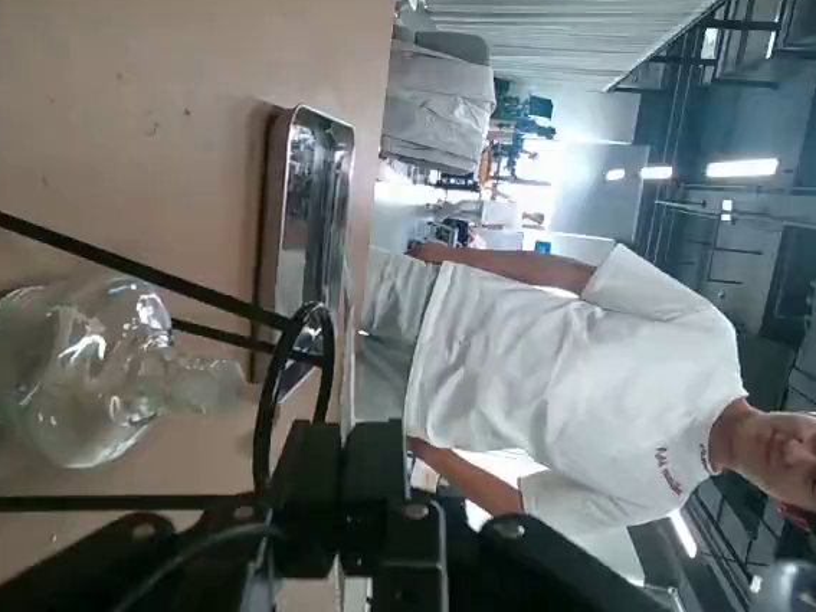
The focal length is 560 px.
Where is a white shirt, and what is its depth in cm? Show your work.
Pixel: (610, 382)
Edges: (435, 288), (708, 465)
Size in pixels = sqrt((708 - 435)^2 + (465 - 288)^2) = 325 px
Physical size ≈ 54.8 cm
Distance from the camera = focal length * physical size / size in pixels = 560 * 54.8 / 325 = 94.4 cm
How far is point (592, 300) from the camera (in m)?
1.019
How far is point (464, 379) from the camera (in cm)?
100.0
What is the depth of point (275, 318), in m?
0.196
